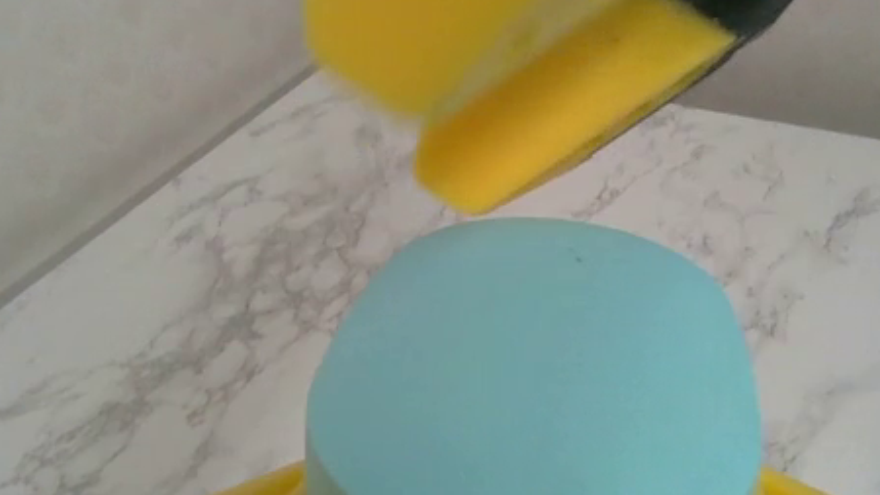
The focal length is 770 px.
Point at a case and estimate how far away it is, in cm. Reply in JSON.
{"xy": [536, 464], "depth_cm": 5.8}
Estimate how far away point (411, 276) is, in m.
0.08
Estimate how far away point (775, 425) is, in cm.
41.3
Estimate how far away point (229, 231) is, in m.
0.57
